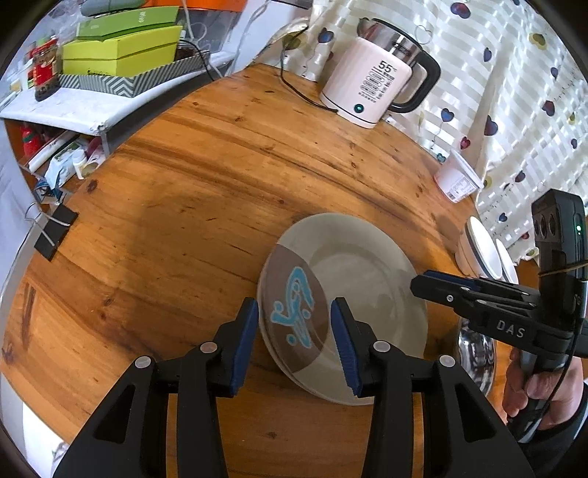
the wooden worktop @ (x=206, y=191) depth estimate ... 19.1 centimeters
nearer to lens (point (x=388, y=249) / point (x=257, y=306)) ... point (x=257, y=306)
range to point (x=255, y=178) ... 22.1 centimeters
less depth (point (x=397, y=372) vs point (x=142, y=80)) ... point (x=397, y=372)
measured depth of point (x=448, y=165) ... 39.5 centimeters
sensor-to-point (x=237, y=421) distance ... 11.2 centimeters
